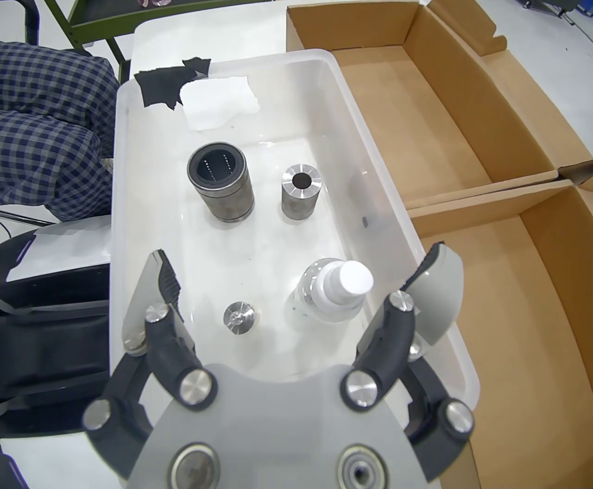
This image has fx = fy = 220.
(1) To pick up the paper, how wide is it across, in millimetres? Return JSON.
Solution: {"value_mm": 45}
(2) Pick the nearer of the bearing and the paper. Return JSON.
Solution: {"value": "bearing"}
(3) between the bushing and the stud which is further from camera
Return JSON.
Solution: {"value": "bushing"}
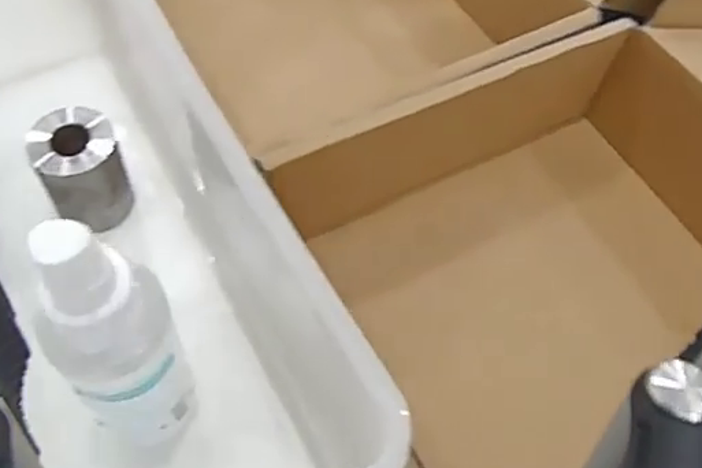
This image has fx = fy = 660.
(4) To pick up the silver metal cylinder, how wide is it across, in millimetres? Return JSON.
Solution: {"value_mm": 35}
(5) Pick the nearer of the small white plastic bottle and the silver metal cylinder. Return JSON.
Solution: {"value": "small white plastic bottle"}
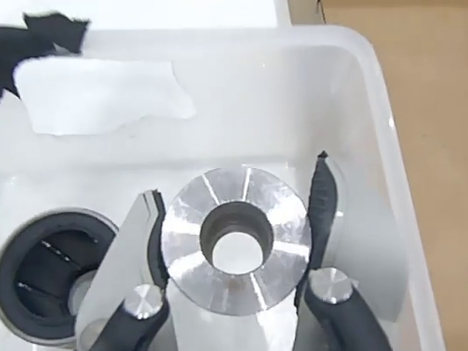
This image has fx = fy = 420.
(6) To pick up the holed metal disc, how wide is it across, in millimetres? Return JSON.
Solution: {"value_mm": 38}
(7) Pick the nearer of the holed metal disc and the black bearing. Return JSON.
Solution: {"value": "holed metal disc"}
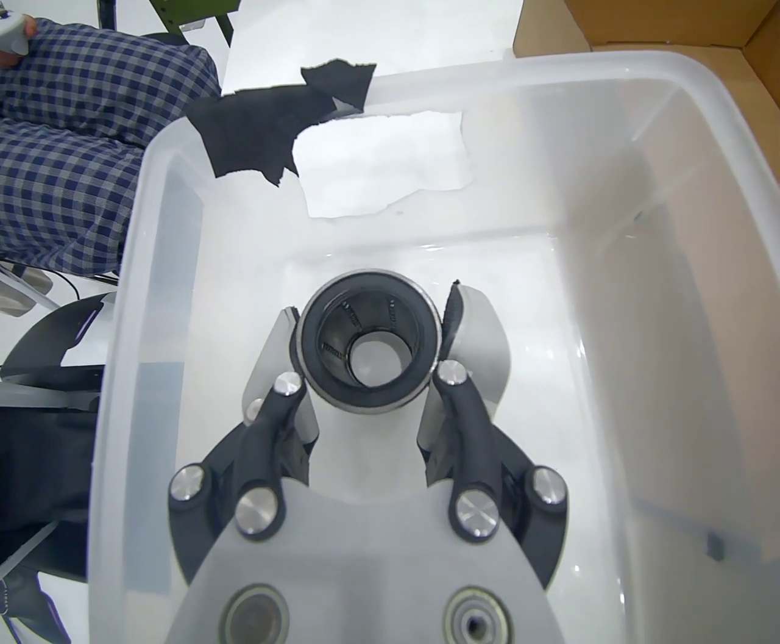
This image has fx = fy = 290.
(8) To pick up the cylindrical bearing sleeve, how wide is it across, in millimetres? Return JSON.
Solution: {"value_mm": 51}
